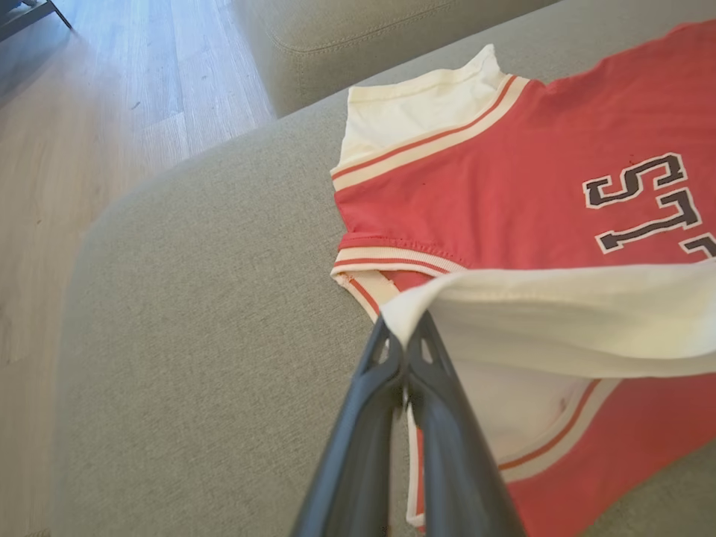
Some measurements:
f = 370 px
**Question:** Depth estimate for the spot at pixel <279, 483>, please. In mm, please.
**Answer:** 193

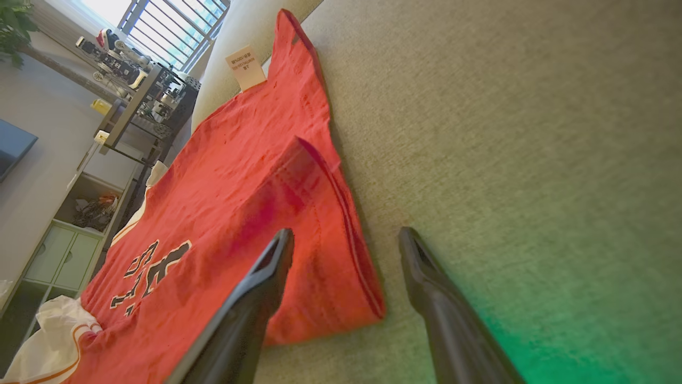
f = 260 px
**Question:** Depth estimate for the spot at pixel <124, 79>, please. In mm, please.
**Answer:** 2227

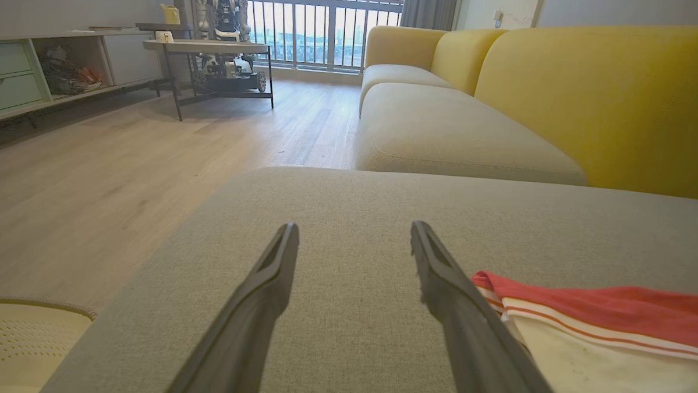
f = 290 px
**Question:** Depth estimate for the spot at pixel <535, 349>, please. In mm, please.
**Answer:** 200

